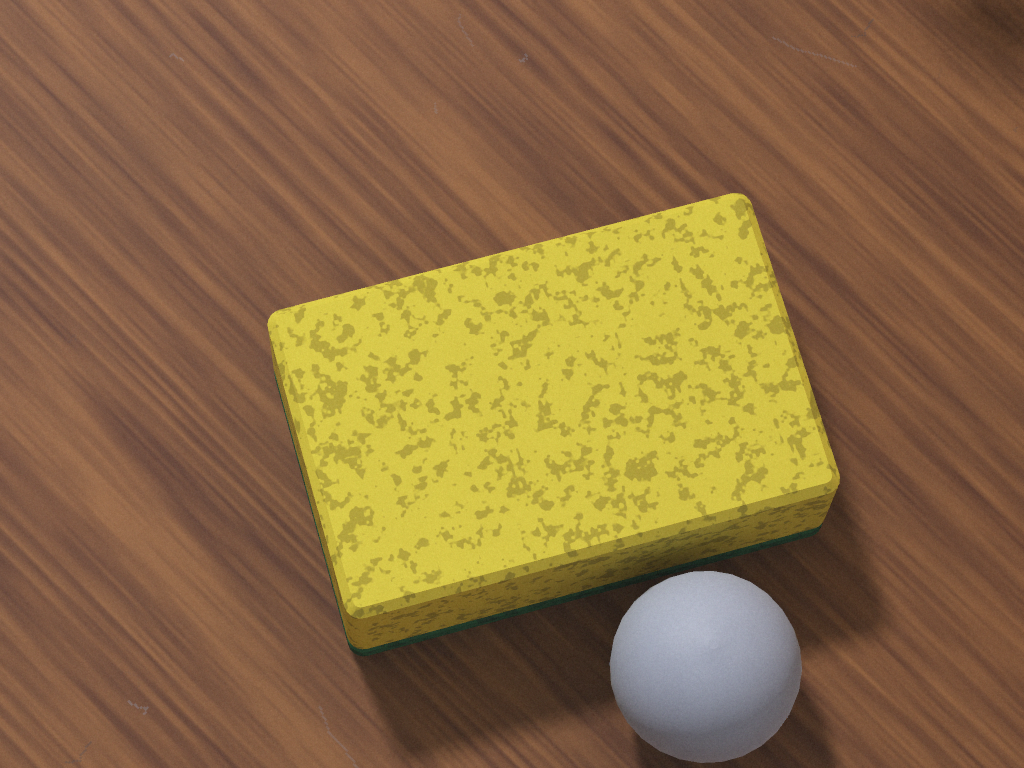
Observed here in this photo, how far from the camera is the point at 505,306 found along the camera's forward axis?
0.75 meters

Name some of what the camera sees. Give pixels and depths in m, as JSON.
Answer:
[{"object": "sponge", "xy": [551, 423], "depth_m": 0.744}]

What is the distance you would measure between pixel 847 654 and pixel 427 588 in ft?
0.34

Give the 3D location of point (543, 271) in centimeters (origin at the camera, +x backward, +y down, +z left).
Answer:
(-75.5, -2.5, -0.7)

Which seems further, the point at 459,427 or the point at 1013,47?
the point at 1013,47

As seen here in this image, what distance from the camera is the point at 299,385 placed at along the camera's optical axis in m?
0.74

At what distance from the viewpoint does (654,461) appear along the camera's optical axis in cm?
74.2

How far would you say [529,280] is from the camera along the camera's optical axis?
0.75 meters

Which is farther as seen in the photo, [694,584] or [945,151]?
[945,151]

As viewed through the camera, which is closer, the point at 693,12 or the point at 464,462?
the point at 464,462

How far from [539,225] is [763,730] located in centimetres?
14.1

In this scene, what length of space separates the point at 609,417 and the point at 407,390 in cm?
4.6

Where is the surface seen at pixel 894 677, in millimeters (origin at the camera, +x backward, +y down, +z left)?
(-768, 68, -88)

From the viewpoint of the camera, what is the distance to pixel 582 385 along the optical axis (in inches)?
29.39

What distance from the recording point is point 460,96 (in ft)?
2.66

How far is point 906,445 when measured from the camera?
78.5 centimetres

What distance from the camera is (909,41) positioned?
2.680 ft
